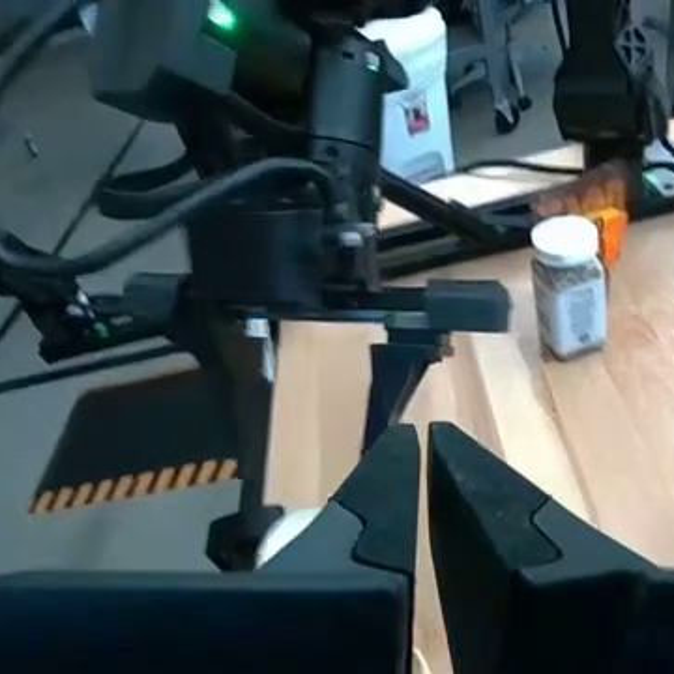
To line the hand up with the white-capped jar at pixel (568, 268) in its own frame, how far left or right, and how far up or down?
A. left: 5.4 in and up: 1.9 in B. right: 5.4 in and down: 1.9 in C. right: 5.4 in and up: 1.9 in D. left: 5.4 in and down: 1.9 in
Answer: B
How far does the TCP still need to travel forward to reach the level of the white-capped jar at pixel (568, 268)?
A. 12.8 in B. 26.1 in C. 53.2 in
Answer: A
